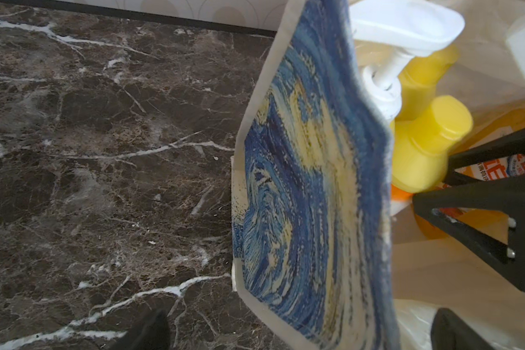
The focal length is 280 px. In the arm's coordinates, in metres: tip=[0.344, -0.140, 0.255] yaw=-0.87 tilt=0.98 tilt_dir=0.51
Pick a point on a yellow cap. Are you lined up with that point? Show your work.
Yellow cap: pixel (445, 123)
Where the gripper would land if it went straight down: (239, 323)
Offset right in the picture ≈ 0.094 m
Offset up in the picture ≈ 0.101 m
Picture right, in the arm's axes = (cos(yaw), sin(yaw)) = (cos(-0.87), sin(-0.87)) = (0.645, -0.764)
Picture up, in the arm's axes = (-sin(yaw), cos(yaw)) = (0.764, 0.645)
Move = offset right × picture right + offset up × picture up = 0.094 × (0.645, -0.764) + 0.101 × (0.764, 0.645) = (0.138, -0.007) m
Goal = tip + move = (0.344, -0.140) + (0.138, -0.007) = (0.482, -0.147) m
Length of the move = √(0.138² + (-0.007)²) = 0.138 m
Lined up (within 0.02 m)? 0.138 ≥ 0.02, so no
